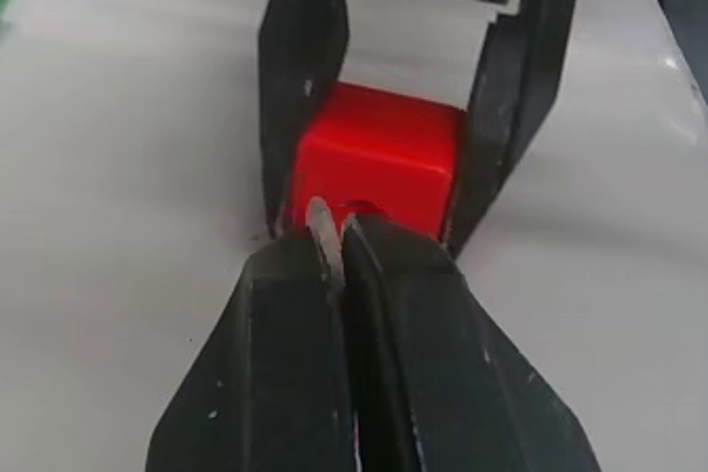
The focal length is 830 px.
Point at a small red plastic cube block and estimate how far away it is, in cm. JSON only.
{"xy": [378, 150], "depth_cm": 15.7}
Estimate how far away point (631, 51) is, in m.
0.261
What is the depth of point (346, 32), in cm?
19.1
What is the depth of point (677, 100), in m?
0.239
